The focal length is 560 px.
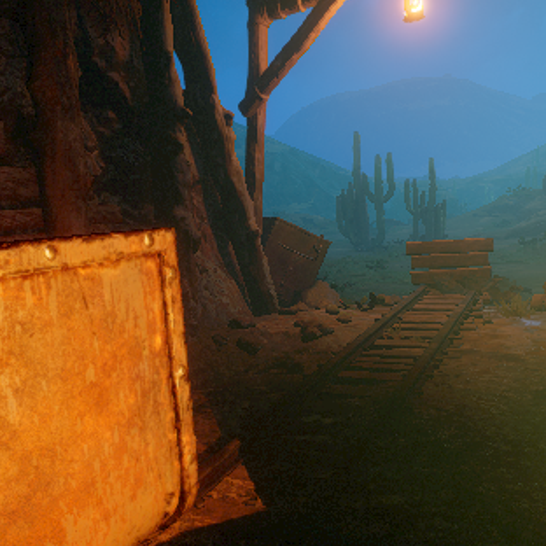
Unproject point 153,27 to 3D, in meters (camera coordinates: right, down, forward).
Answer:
(-1.24, -2.46, 5.69)

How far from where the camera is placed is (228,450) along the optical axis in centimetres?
323

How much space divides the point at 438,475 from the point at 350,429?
87 cm

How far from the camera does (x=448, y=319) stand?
6.47 metres

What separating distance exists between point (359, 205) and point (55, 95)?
25.5 m

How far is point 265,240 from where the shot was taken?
29.1ft

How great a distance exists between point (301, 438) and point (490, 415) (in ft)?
4.19

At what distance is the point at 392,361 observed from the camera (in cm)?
527

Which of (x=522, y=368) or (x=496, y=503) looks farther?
(x=522, y=368)

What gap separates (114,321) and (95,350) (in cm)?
8

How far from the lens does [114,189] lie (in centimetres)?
557

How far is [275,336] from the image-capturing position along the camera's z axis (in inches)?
254

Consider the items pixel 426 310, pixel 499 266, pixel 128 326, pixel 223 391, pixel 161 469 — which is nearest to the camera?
pixel 128 326

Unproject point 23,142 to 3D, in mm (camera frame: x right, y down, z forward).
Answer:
(-2078, -1076, 4460)

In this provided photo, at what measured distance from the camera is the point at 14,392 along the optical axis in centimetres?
88

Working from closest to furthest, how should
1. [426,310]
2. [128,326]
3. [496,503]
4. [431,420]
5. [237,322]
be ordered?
[128,326] → [496,503] → [431,420] → [237,322] → [426,310]

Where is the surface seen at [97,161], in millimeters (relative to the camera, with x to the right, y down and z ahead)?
(-1719, -1064, 5290)

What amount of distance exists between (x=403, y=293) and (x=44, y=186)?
981 cm

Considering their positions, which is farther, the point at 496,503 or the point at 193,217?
the point at 193,217

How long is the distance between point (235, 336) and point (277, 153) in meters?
60.6

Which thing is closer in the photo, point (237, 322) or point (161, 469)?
point (161, 469)

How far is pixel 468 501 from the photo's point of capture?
2643 millimetres

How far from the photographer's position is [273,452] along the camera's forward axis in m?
3.40
